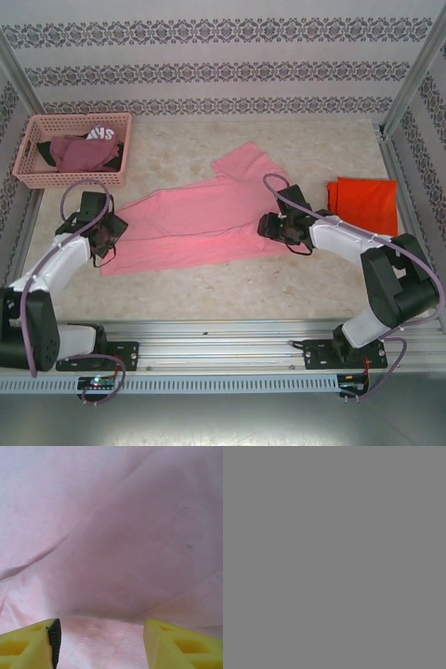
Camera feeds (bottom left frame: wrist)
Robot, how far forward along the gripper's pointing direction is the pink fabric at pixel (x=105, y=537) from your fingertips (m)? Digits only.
0.054

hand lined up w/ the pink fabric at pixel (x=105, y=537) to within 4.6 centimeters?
yes

